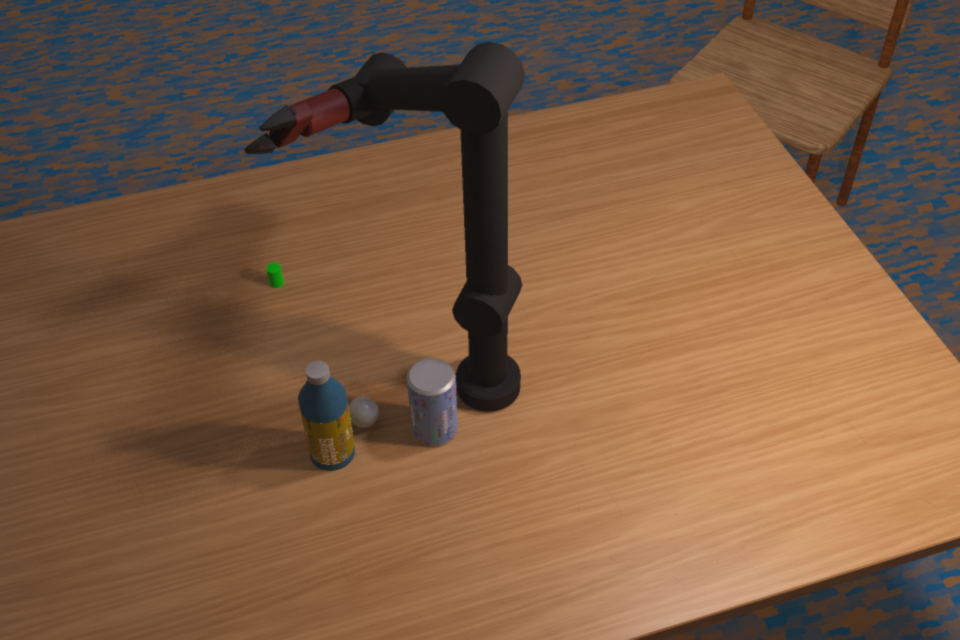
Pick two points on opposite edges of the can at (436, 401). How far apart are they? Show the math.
True size ≈ 6.2 cm
Edges: (409, 403), (455, 401)
Size in pixels = √((455 - 409)² + (403 - 401)²) = 46 px
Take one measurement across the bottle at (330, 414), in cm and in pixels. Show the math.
True size ≈ 6.2 cm
Edges: (302, 420), (348, 411)
Size in pixels = √((348 - 302)² + (420 - 411)²) = 47 px
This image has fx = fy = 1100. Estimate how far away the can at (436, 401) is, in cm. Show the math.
Distance from the camera = focal length × true size / size in pixels = 1100 × 6.2 / 46 = 148.3 cm
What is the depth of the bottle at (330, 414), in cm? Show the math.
Distance from the camera = focal length × true size / size in pixels = 1100 × 6.2 / 47 = 145.1 cm
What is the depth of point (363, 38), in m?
3.695
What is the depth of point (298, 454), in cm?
154.8
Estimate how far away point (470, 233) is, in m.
1.371
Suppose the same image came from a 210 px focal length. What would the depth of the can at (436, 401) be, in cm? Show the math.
Distance from the camera = focal length × true size / size in pixels = 210 × 6.2 / 46 = 28.3 cm
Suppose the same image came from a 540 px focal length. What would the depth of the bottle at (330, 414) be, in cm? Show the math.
Distance from the camera = focal length × true size / size in pixels = 540 × 6.2 / 47 = 71.2 cm
